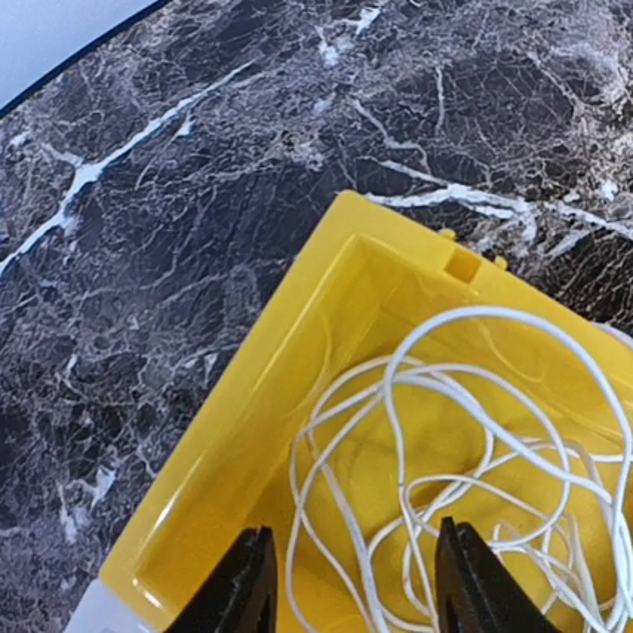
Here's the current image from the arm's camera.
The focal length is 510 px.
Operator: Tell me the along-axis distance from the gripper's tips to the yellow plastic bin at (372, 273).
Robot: 61 mm.
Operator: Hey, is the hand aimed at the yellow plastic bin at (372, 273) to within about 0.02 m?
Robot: No.
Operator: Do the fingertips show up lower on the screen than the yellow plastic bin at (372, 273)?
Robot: Yes.
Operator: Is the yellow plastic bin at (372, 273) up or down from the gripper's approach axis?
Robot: Up.
